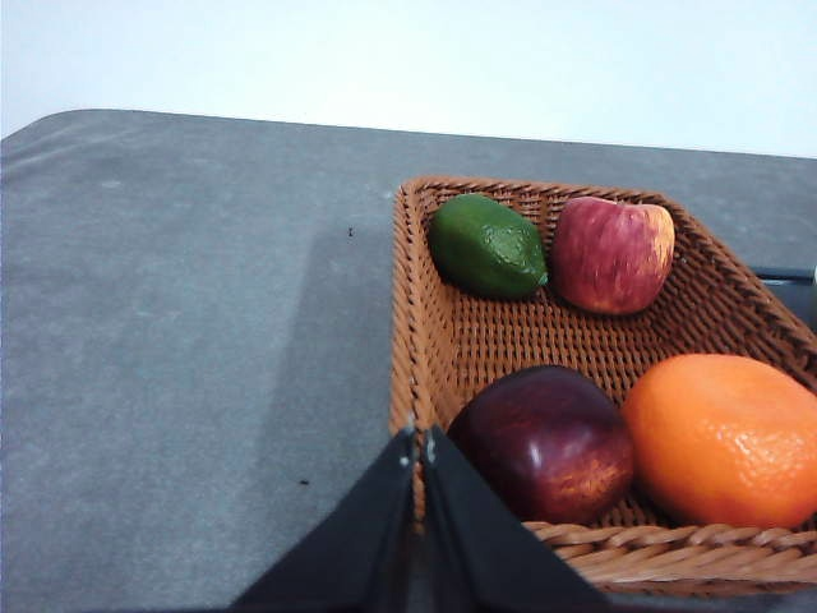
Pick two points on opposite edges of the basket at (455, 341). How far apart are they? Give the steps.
Actual size ~ 20.0 cm
Opposite edges: (393, 304), (781, 304)
Size in the image = 781 - 393 = 388 px
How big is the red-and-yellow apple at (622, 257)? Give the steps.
Actual size ~ 6.9 cm
Opposite edges: (550, 249), (671, 264)
Size in the image = sqrt((671 - 550)**2 + (264 - 249)**2) = 122 px
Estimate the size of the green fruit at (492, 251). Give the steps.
Actual size ~ 8.1 cm
Opposite edges: (432, 221), (547, 279)
Size in the image = sqrt((547 - 432)**2 + (279 - 221)**2) = 129 px
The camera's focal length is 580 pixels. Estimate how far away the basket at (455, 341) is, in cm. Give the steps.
Depth = focal length * actual size / size in the image = 580 * 20.0 / 388 = 29.9 cm
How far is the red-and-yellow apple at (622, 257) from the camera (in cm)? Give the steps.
Depth = focal length * actual size / size in the image = 580 * 6.9 / 122 = 32.8 cm
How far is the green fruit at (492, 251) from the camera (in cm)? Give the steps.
Depth = focal length * actual size / size in the image = 580 * 8.1 / 129 = 36.4 cm
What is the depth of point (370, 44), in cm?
66.2
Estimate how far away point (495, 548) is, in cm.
8.0
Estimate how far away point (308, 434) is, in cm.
28.2
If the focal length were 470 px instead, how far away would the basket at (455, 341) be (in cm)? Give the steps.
Depth = focal length * actual size / size in the image = 470 * 20.0 / 388 = 24.2 cm
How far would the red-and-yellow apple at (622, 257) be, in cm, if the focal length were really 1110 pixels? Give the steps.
Depth = focal length * actual size / size in the image = 1110 * 6.9 / 122 = 62.8 cm
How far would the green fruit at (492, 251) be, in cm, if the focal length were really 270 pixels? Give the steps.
Depth = focal length * actual size / size in the image = 270 * 8.1 / 129 = 17.0 cm
